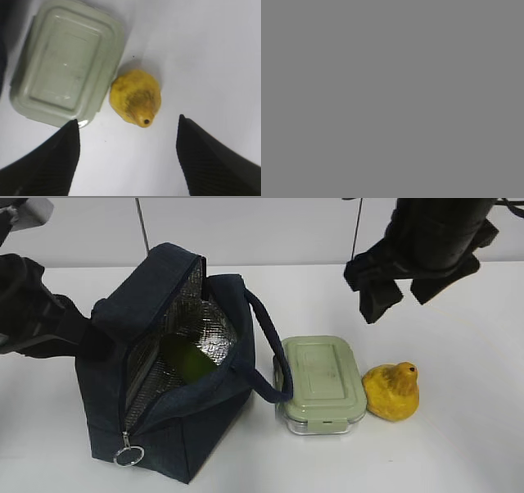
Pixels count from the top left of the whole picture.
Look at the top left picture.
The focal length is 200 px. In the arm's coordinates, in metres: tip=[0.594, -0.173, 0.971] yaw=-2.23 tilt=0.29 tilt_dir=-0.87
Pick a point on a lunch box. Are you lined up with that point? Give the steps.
Lunch box: pixel (67, 61)
Spot straight below the gripper: (120, 97)
Gap right in the picture ~ -0.061 m
Gap up in the picture ~ 0.043 m
Picture right, in the arm's axes = (cos(yaw), sin(yaw)) = (cos(-2.23), sin(-2.23)) = (-0.612, -0.790)
Picture up, in the arm's axes = (-sin(yaw), cos(yaw)) = (0.790, -0.612)
Move = gap right * picture right + gap up * picture up = -0.061 * (-0.612, -0.790) + 0.043 * (0.790, -0.612) = (0.071, 0.022) m
Target = tip + move = (0.594, -0.173) + (0.071, 0.022) = (0.665, -0.151) m
Distance to move = sqrt(0.071**2 + 0.022**2) = 0.074 m
Lined up (within 0.02 m)? 0.074 >= 0.02, so no
